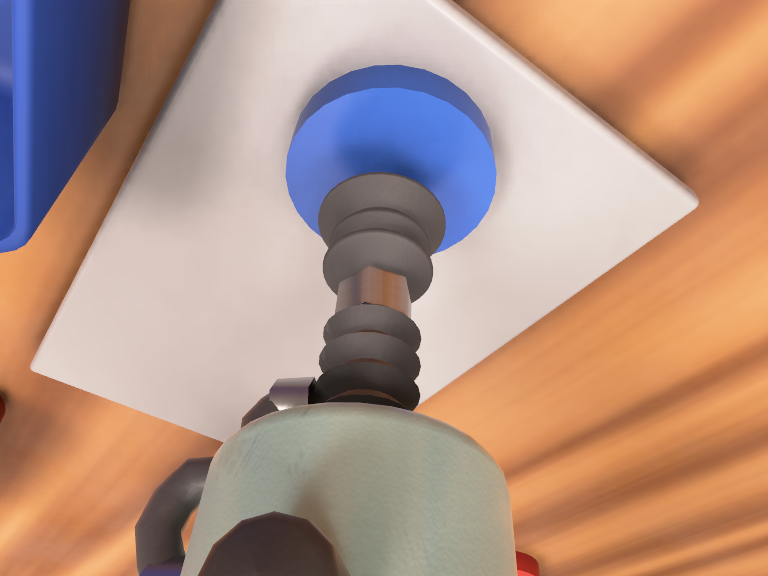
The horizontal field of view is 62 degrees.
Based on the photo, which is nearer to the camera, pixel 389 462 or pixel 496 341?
pixel 389 462

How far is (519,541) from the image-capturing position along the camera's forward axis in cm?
30.0

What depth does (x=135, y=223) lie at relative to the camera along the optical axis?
6.16 inches

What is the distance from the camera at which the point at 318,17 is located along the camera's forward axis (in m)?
0.12

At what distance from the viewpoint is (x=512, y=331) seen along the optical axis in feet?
0.59

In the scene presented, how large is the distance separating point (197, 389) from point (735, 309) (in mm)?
165

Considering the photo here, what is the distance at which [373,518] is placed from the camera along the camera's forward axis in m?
0.06

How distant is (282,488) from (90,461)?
23.4 cm

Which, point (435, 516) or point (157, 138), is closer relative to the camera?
point (435, 516)

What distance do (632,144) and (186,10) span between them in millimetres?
97

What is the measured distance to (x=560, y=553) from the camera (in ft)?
1.01

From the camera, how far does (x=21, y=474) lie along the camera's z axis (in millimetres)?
276

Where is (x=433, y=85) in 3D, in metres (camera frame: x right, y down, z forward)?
(0.009, -0.039, 0.121)

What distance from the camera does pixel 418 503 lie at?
6.5cm

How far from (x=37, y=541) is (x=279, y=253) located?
0.876 ft

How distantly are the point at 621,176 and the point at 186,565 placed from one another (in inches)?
4.56

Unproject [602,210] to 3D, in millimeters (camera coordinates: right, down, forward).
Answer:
(50, -18, 147)

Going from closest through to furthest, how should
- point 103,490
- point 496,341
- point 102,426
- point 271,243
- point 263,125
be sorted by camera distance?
point 263,125
point 271,243
point 496,341
point 102,426
point 103,490

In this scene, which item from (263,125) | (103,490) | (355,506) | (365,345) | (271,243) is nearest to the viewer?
(355,506)

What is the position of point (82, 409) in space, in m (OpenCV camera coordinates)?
(-0.112, 0.045, 0.236)

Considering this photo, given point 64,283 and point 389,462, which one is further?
point 64,283

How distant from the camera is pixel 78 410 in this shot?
9.31 inches

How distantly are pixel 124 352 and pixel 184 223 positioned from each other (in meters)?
0.06
